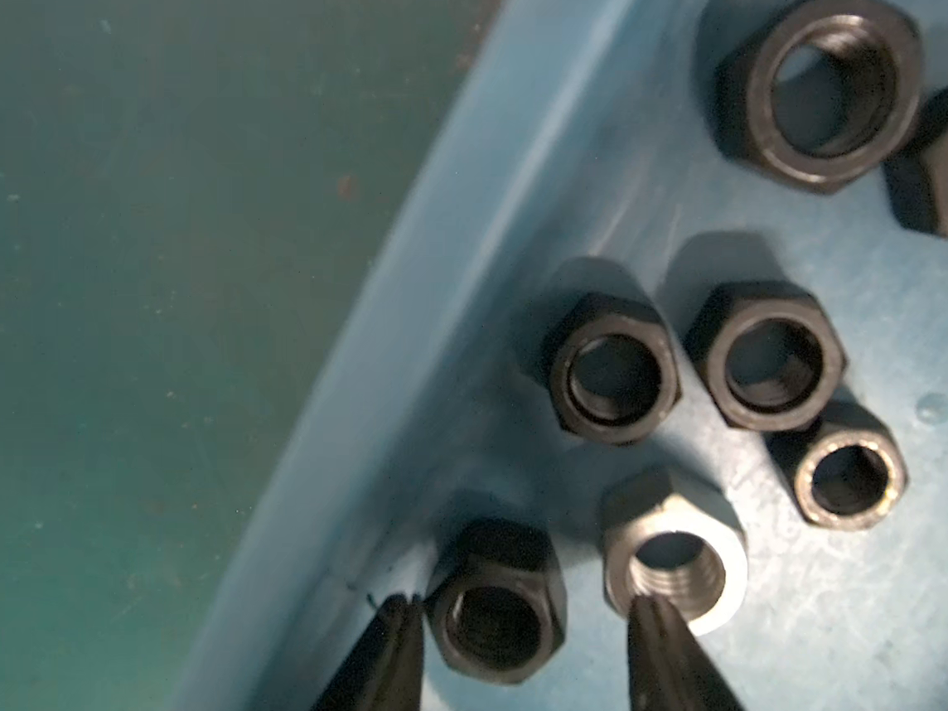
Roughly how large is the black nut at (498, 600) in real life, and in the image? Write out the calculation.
Actual size ≈ 2.2 cm
Opposite edges: (441, 582), (565, 623)
Size in pixels = sqrt((565 - 441)^2 + (623 - 582)^2) = 131 px
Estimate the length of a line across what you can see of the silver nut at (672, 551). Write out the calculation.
Actual size ≈ 2.3 cm
Opposite edges: (602, 551), (746, 551)
Size in pixels = 746 - 602 = 144 px
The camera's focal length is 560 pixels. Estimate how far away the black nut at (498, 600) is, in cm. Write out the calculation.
Depth = focal length * actual size / size in pixels = 560 * 2.2 / 131 = 9.4 cm
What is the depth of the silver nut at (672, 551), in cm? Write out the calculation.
Depth = focal length * actual size / size in pixels = 560 * 2.3 / 144 = 8.9 cm
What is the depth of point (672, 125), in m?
0.087
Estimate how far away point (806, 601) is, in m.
0.102
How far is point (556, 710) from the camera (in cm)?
11.1
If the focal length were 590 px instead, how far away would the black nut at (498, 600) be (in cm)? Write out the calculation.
Depth = focal length * actual size / size in pixels = 590 * 2.2 / 131 = 9.9 cm
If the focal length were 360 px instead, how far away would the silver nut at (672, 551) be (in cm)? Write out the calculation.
Depth = focal length * actual size / size in pixels = 360 * 2.3 / 144 = 5.7 cm
